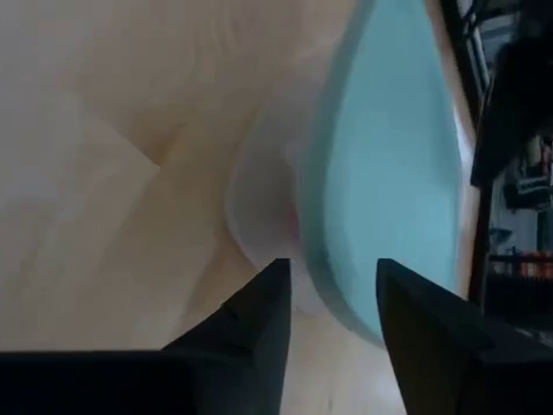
Depth comparison of the surface at x=110, y=324 and the surface at x=218, y=20: the farther is the surface at x=218, y=20.
As the crow flies, the surface at x=90, y=270 to the surface at x=166, y=203 is 1.6 inches.
Seen from the camera, the surface at x=90, y=270 lies at a depth of 5.4 inches.
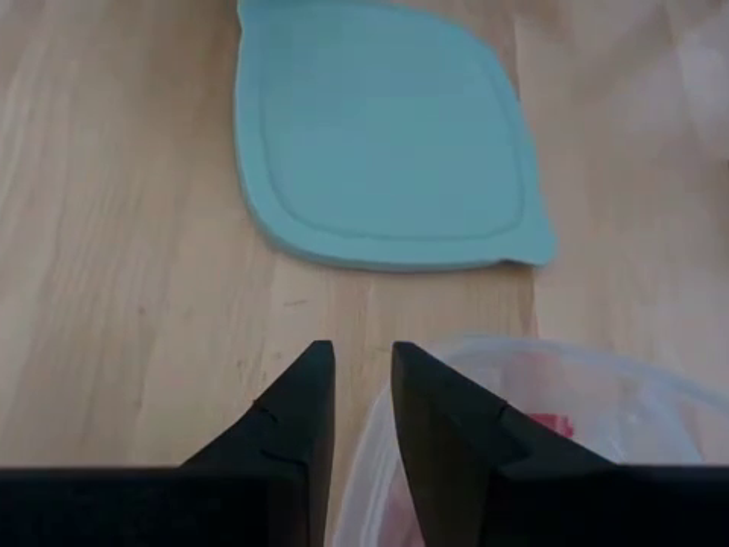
Depth comparison of the surface at x=219, y=265 and the surface at x=25, y=400: the farther is the surface at x=219, y=265.
As the crow flies, the surface at x=149, y=324 to the surface at x=275, y=339 is 2.0 inches.
Seen from the camera, the surface at x=693, y=342 lies at a depth of 10.8 inches.
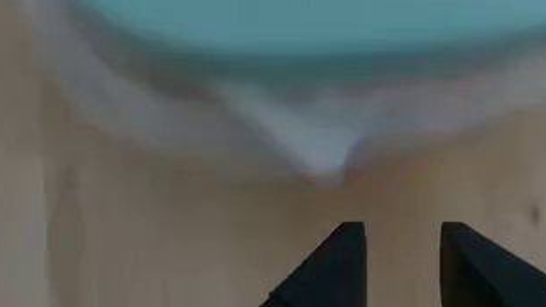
Depth comparison of the surface at x=20, y=158 and the surface at x=325, y=66: the farther is the surface at x=20, y=158.
As the crow flies, the surface at x=25, y=22 to the surface at x=20, y=158 is 1.9 inches.
Seen from the camera, the surface at x=265, y=61 lies at a depth of 4.8 inches.
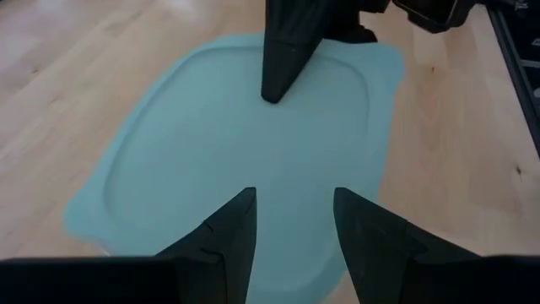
Depth comparison of the surface at x=479, y=127 and the surface at x=319, y=85: the farther is the surface at x=479, y=127.
As the crow flies, the surface at x=319, y=85 to the surface at x=479, y=127 is 9.8 inches.
Seen from the camera, the surface at x=70, y=163 lies at a depth of 10.1 inches.
